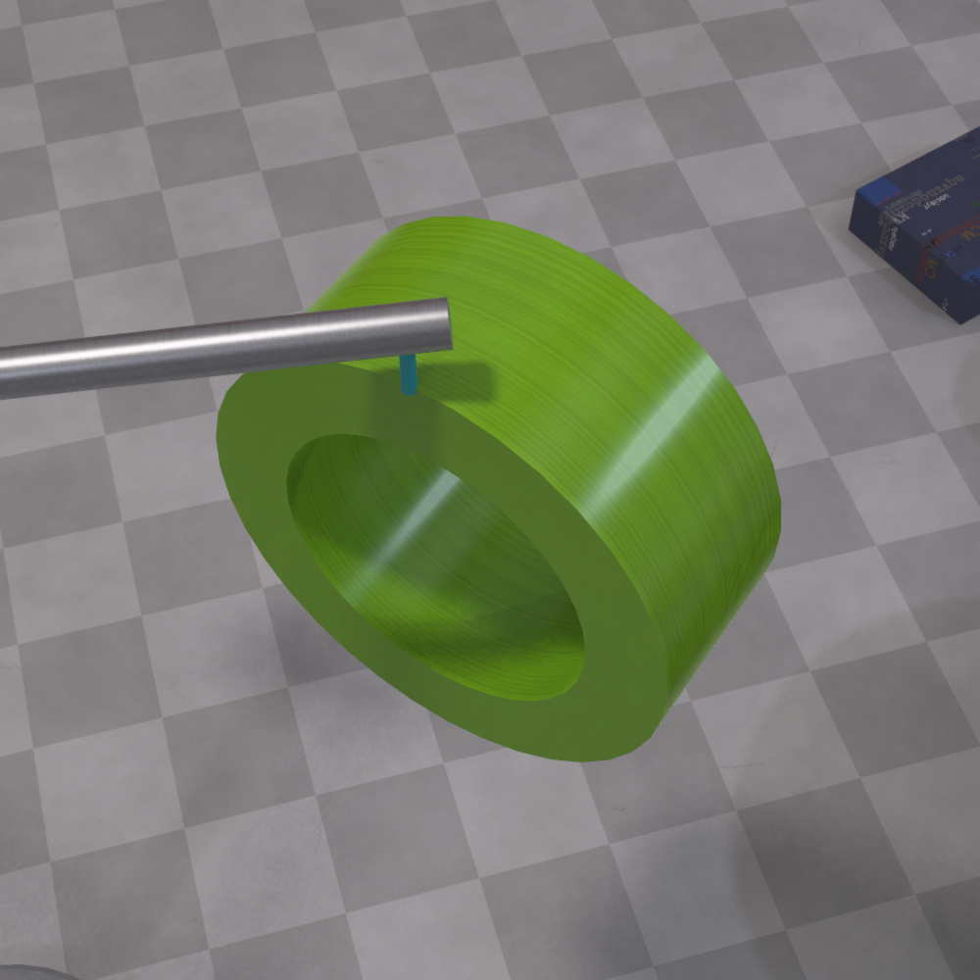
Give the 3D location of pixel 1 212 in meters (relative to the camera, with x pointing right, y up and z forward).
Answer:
(-0.243, 0.138, 0.914)

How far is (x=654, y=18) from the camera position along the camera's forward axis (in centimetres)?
100.8

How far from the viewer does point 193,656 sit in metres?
0.75

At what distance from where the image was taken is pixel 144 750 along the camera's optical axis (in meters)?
0.72

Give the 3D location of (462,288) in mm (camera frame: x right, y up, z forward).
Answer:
(-5, 39, 359)

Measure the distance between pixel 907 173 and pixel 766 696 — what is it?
0.967 ft

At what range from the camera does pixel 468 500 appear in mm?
440

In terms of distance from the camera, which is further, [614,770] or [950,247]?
[950,247]

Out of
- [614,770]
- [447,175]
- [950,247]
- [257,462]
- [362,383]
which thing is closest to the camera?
[362,383]

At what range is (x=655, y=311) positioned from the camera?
36.1 cm

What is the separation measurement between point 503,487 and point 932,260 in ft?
1.83

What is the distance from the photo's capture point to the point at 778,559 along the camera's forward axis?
2.551ft

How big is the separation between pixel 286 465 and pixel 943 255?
1.762 ft

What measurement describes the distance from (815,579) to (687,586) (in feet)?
1.40

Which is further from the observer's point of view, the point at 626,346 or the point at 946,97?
the point at 946,97

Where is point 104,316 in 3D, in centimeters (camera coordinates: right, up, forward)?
(-18.3, 8.2, 86.9)

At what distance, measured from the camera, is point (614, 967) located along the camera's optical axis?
2.176ft

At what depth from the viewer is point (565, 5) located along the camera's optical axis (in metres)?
1.02

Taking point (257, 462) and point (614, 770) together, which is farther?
point (614, 770)

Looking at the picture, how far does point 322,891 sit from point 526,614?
294 millimetres

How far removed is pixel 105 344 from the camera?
12.91 inches

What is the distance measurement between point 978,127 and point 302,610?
41.9 centimetres

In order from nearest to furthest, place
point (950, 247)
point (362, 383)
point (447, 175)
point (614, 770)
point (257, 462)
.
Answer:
1. point (362, 383)
2. point (257, 462)
3. point (614, 770)
4. point (950, 247)
5. point (447, 175)
